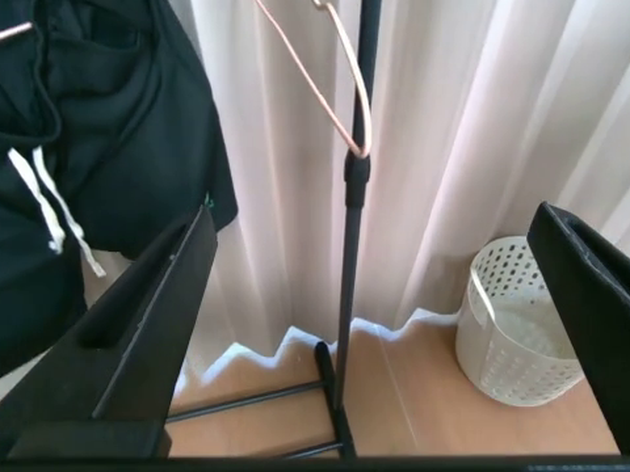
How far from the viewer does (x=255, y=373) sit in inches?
49.04

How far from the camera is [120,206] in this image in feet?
1.869

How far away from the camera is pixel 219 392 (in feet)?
3.960

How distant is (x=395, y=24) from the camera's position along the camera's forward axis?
27.07 inches

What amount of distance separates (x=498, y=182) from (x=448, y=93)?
0.958 ft

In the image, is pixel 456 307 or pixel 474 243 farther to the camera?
pixel 456 307

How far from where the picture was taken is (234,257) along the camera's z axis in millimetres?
918

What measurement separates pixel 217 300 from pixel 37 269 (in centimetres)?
58.0

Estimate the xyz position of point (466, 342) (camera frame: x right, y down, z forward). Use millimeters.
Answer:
(410, 288, 1136)

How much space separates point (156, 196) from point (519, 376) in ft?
2.978

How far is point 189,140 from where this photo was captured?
24.21 inches

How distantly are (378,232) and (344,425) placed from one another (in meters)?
0.508

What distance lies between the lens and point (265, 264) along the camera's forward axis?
3.183ft

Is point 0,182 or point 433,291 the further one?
point 433,291

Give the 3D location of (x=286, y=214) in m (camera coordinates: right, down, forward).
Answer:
(-0.060, -0.048, 0.950)

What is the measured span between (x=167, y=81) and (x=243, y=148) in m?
0.200

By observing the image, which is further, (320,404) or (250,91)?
(320,404)

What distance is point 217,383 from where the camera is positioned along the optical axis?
4.022 ft

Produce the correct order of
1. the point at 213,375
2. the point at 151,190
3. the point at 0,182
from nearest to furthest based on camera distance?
the point at 0,182 → the point at 151,190 → the point at 213,375

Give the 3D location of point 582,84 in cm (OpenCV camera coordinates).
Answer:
(51.0, -29.0, 78.3)

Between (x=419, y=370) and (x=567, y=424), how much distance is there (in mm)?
419

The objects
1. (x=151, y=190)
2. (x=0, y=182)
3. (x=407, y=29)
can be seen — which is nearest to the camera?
(x=0, y=182)

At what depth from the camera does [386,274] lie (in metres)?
1.131
